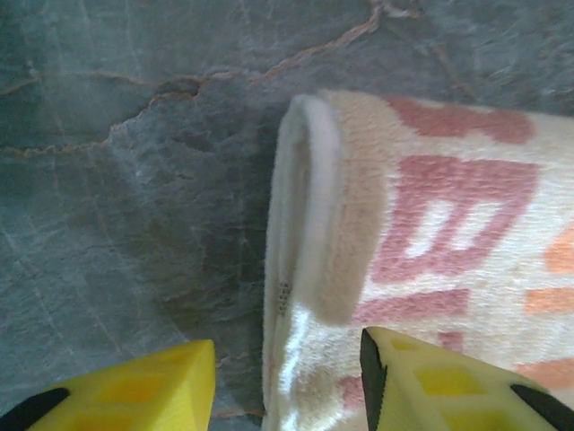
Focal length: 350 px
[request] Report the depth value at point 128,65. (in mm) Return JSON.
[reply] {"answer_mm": 85}
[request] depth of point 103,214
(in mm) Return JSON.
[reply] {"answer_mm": 92}
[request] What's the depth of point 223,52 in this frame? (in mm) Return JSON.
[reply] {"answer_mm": 90}
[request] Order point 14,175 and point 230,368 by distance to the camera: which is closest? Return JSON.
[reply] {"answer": "point 14,175"}
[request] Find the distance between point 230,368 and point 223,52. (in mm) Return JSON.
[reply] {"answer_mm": 93}
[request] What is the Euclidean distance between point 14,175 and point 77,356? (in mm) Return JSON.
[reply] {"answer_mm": 52}
